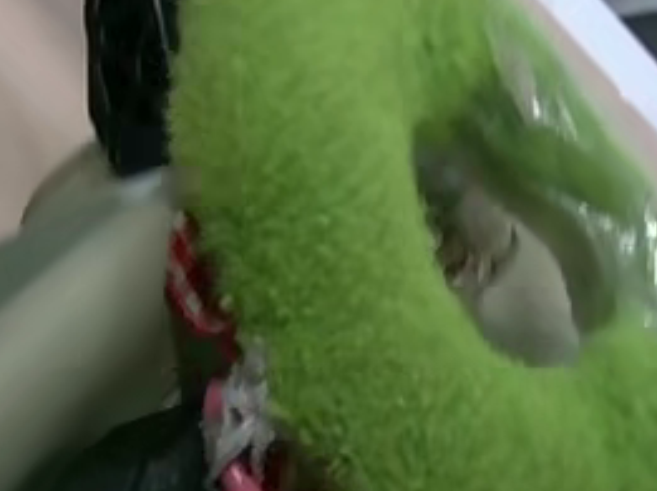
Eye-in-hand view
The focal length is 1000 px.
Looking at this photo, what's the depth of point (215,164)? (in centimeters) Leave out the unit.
8.7

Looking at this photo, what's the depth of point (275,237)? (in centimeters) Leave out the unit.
8.4

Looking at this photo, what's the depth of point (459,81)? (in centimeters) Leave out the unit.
10.4

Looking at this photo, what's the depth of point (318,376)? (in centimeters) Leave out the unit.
8.3

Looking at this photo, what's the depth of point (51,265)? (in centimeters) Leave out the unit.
9.1

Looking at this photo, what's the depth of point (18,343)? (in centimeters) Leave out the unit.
8.3

